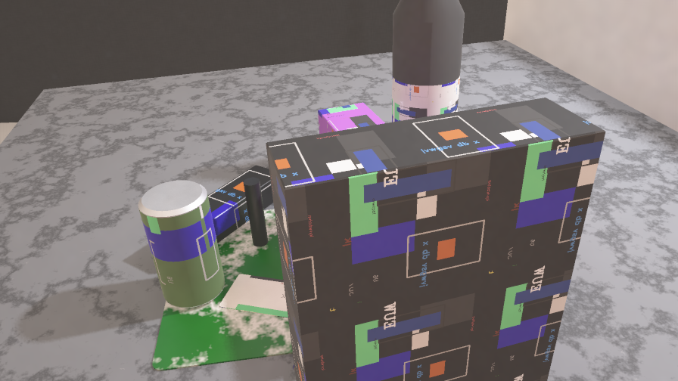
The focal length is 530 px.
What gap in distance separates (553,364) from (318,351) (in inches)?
10.74

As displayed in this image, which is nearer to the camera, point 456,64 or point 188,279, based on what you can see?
point 188,279

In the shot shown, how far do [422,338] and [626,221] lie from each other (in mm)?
455

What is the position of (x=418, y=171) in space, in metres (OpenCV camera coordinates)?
(0.039, -0.009, 0.262)

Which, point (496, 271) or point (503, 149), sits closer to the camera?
point (503, 149)

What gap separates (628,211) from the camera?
26.58 inches

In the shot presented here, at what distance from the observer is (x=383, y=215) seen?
26.9 cm

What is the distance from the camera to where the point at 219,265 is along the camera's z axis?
1.832 feet

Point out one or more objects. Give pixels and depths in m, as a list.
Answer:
- card [256,295]: 0.566 m
- can [182,243]: 0.509 m
- cylinder [256,212]: 0.616 m

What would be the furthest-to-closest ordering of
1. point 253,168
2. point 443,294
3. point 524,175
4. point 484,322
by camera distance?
1. point 253,168
2. point 484,322
3. point 443,294
4. point 524,175

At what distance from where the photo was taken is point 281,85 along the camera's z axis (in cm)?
114.0

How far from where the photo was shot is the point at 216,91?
3.692 ft

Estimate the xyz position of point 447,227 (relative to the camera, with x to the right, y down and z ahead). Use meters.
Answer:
(0.059, 0.020, 0.285)

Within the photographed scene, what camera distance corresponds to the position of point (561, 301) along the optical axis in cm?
34.4

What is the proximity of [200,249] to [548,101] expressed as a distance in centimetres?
35.2

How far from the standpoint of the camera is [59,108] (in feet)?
3.550

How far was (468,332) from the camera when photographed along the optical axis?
33.4 centimetres

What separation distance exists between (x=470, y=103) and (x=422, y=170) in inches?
30.98
